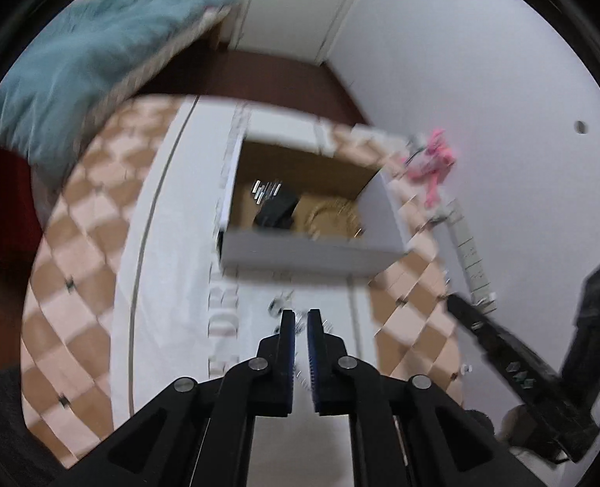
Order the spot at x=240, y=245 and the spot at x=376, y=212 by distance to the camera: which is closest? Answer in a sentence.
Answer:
The nearer one is the spot at x=240, y=245.
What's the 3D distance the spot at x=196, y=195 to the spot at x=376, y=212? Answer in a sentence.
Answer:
I get 21.6 cm.
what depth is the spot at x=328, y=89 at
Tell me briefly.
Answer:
163.7 cm from the camera.
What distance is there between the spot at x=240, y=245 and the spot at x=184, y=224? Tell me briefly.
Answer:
Looks like 8.9 cm.
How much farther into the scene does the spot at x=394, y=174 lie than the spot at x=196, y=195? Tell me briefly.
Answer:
16.5 cm more distance.
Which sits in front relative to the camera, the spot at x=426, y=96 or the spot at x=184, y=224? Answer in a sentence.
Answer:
The spot at x=184, y=224 sits closer.
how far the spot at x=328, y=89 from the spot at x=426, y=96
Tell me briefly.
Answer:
Estimated: 102.2 cm.
